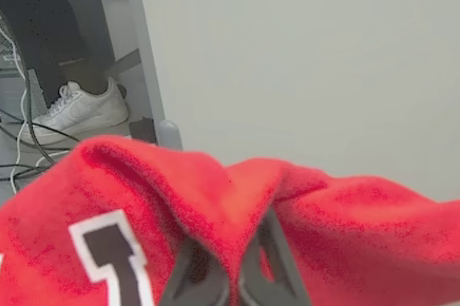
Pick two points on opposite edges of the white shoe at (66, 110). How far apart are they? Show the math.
Physical size ≈ 25.9 cm
Edge pixels: (32, 121), (121, 95)
Size in pixels = sqrt((121 - 32)^2 + (121 - 95)^2) = 93 px
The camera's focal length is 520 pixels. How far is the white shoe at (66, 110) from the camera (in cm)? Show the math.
Distance = focal length * physical size / size in pixels = 520 * 25.9 / 93 = 144.8 cm
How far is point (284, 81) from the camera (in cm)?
73.4
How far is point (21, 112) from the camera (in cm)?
145.3
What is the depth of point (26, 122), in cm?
146.2
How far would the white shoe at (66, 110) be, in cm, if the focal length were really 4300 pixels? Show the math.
Distance = focal length * physical size / size in pixels = 4300 * 25.9 / 93 = 1197.5 cm
